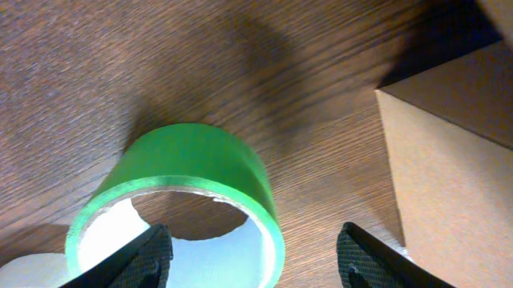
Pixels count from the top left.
**How far left/right must the TCP travel to sit in line with the green tape roll near (193, 184) in millimetres? Positive means right.**
-22

**vertical gripper-frame offset to the white tape roll near (24, 270) in millimetres? Use signs: + is down.**
+66

**I need to point straight at the container near (449, 152). How much left/right, how much up/down in millimetres? Count right and down as positive.**
+68, -30

**Along the approach direction, how far is the green tape roll near (193, 184) past the fingertips in millimetres?**
7

**For the white tape roll near (24, 270), what's the left/right correction for the gripper in millimetres? Positive means right.**
-141

**In the camera on the hand, the green tape roll near (193, 184) is how much up or down from the gripper center line in millimetres? Count down as positive.**
-18

**how far ahead along the gripper direction is the container near (449, 152)
Use millimetres.**
9

**distance camera the white tape roll near (24, 270)
Use millimetres.**
157

